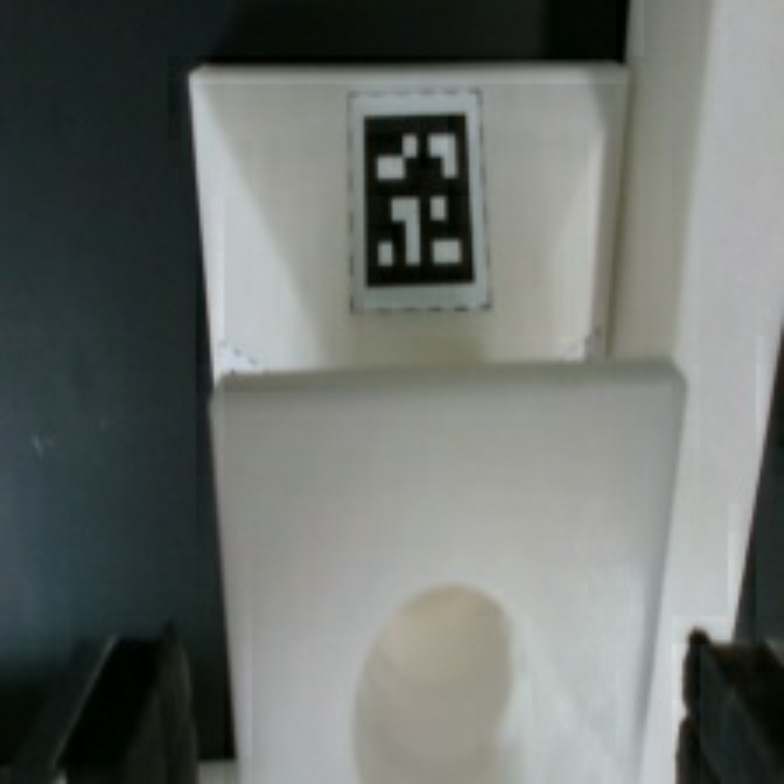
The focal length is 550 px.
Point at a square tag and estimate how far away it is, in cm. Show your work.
Pixel: (418, 194)
Endpoints: (351, 201), (481, 201)
Size in pixels = 481 - 351 = 130 px
True size: about 2.6 cm
Depth = focal length * true size / size in pixels = 550 * 2.6 / 130 = 11.0 cm
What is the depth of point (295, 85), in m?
0.105
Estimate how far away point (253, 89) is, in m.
0.104
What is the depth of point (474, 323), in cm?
11.1
